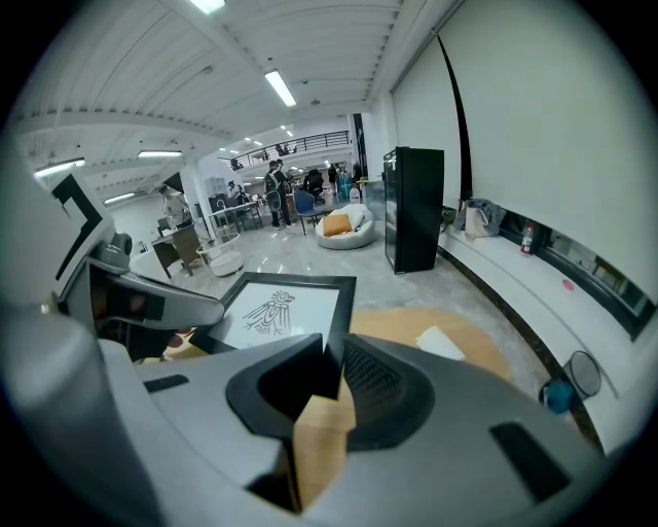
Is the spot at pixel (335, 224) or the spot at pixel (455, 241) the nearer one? spot at pixel (455, 241)
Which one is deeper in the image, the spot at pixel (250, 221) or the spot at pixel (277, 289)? spot at pixel (250, 221)
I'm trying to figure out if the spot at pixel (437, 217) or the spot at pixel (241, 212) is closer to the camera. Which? spot at pixel (437, 217)
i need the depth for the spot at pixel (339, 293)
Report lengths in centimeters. 13
